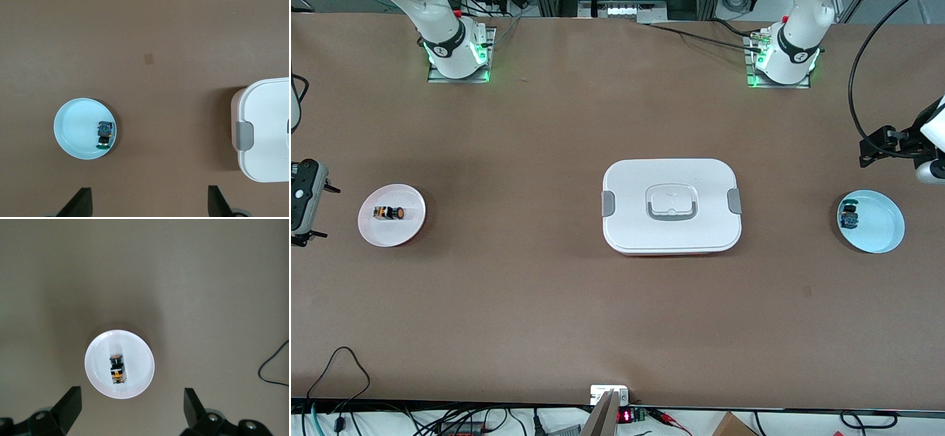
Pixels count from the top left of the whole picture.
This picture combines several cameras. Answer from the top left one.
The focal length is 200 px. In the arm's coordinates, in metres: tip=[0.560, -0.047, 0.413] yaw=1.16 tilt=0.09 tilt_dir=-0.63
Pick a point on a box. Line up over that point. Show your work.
Box: pixel (268, 123)
Where the gripper would land: (162, 111)
Offset right in the picture ≈ 0.234 m
Offset up in the picture ≈ -0.007 m
Picture right, in the arm's axes = (cos(yaw), sin(yaw)) = (cos(1.16), sin(1.16)) = (0.399, 0.917)
Picture up, in the arm's axes = (-sin(yaw), cos(yaw)) = (-0.917, 0.399)
Move = offset right × picture right + offset up × picture up = 0.234 × (0.399, 0.917) + (-0.007) × (-0.917, 0.399) = (0.100, 0.212) m
Target = tip + move = (0.560, -0.047) + (0.100, 0.212) = (0.660, 0.165) m
Length of the move = √(0.100² + 0.212²) = 0.234 m
Lined up before moving (within 0.02 m)? 0.234 ≥ 0.02, so no
